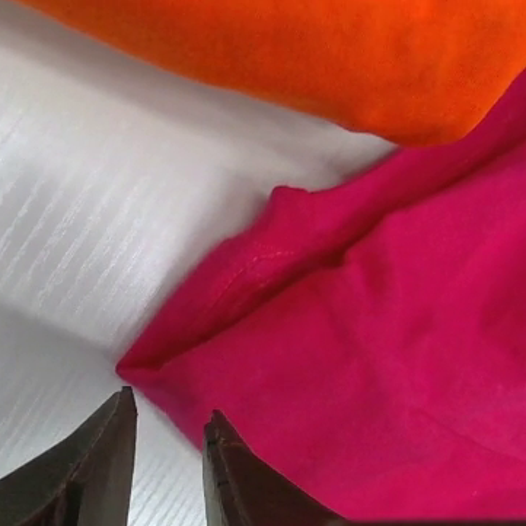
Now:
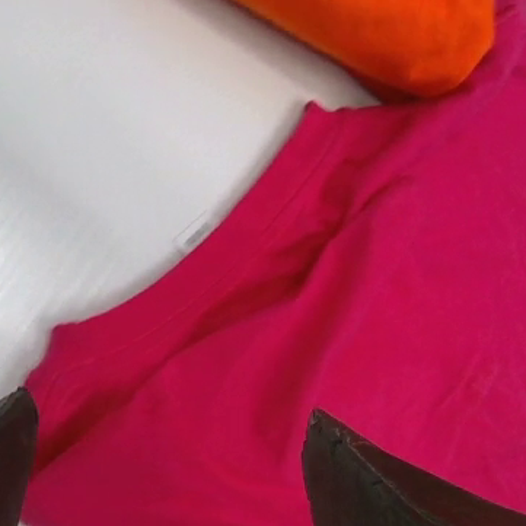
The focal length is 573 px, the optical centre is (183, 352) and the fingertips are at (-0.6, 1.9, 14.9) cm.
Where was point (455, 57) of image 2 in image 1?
[451, 88]
